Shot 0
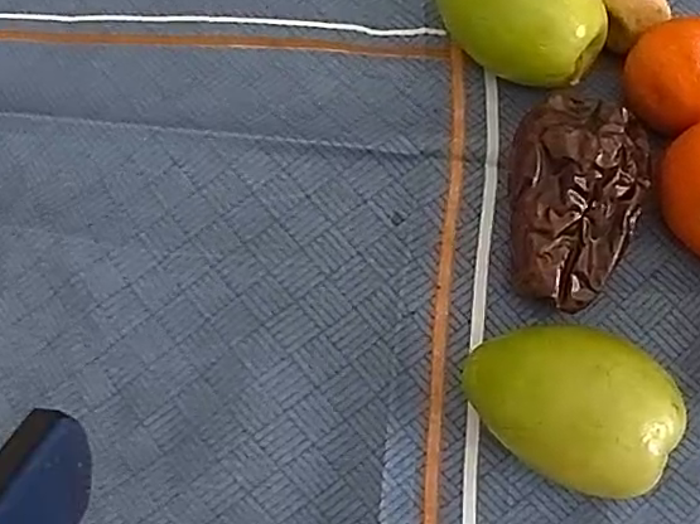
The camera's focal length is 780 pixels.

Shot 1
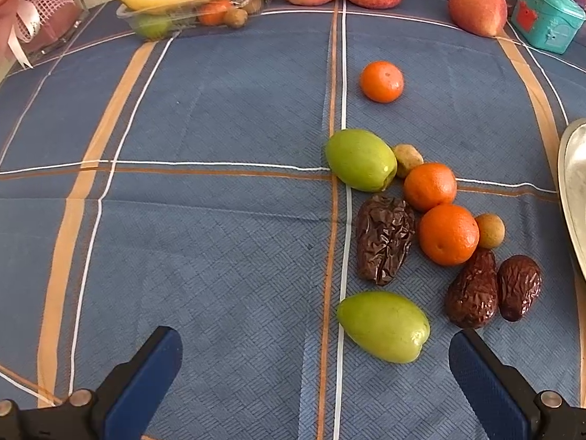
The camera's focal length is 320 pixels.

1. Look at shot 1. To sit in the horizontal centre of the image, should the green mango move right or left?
left
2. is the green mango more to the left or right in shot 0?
right
